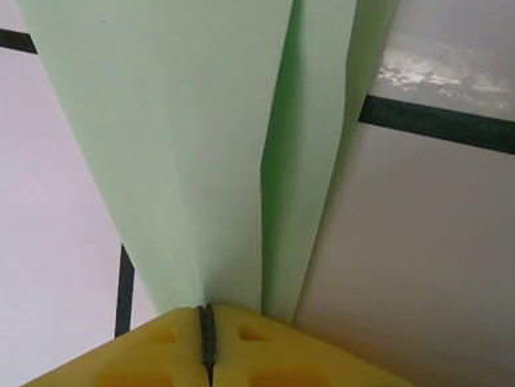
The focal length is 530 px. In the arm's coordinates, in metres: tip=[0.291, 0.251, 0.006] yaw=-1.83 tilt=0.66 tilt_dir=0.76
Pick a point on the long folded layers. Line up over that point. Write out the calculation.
Long folded layers: pixel (175, 22)
Where the gripper would land: (220, 334)
Offset right in the picture ~ -0.003 m
Offset up in the picture ~ 0.055 m
Picture right, in the arm's axes = (cos(yaw), sin(yaw)) = (cos(-1.83), sin(-1.83)) = (-0.256, -0.967)
Picture up, in the arm's axes = (-sin(yaw), cos(yaw)) = (0.967, -0.256)
Move = offset right * picture right + offset up * picture up = -0.003 * (-0.256, -0.967) + 0.055 * (0.967, -0.256) = (0.054, -0.011) m
Goal = tip + move = (0.291, 0.251) + (0.054, -0.011) = (0.345, 0.240) m
Distance to move = sqrt(0.054**2 + (-0.011)**2) = 0.055 m
Lined up to begin with (within 0.02 m)? 0.055 >= 0.02, so no
